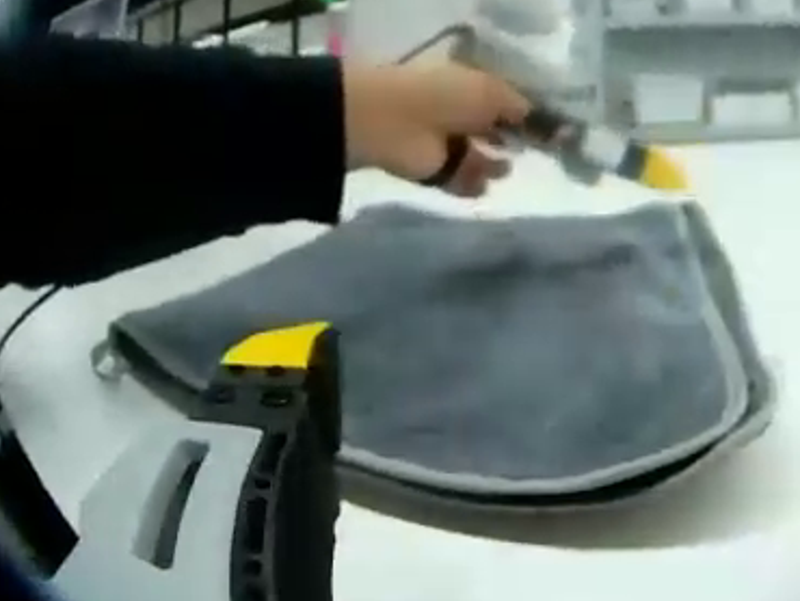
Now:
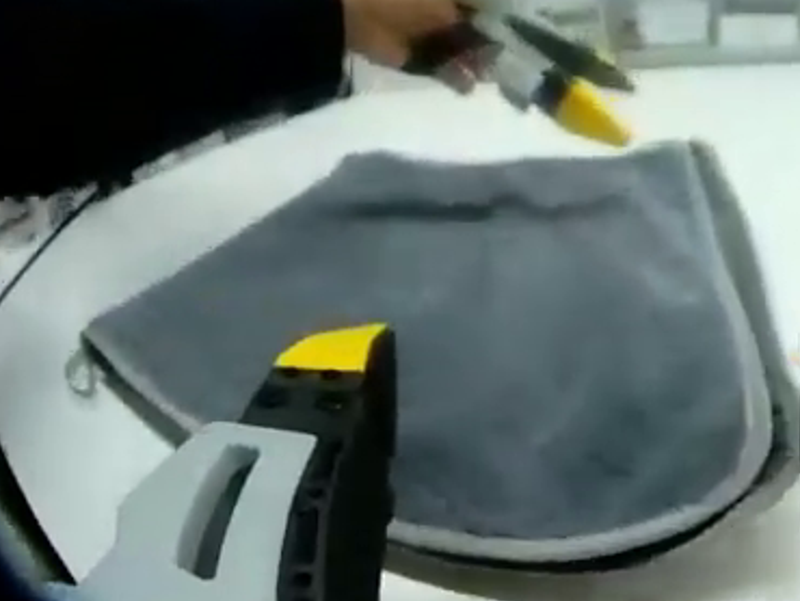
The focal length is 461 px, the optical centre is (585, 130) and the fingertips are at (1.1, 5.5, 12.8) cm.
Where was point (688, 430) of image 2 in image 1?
[676, 404]
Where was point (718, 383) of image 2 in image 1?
[703, 373]
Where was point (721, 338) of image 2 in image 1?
[705, 344]
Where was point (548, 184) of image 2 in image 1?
[553, 233]
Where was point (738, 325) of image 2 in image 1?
[720, 335]
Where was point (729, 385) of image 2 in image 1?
[712, 373]
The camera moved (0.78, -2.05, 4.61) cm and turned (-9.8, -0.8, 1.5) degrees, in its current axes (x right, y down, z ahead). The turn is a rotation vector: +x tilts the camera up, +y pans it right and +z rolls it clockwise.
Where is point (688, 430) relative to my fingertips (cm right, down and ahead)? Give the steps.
Same point in image 1: (676, 404)
Lens distortion: too large to triangulate
Depth ≈ 12.1 cm
Right of the camera ≈ 3.2 cm
Down from the camera ≈ 9.5 cm
From the fingertips = (right, down, depth) − fingertips = (3.2, 9.5, 12.1) − (1.1, 5.5, 12.8) = (2.1, 4.0, -0.7) cm
Would closing now pinch that exact spot? no
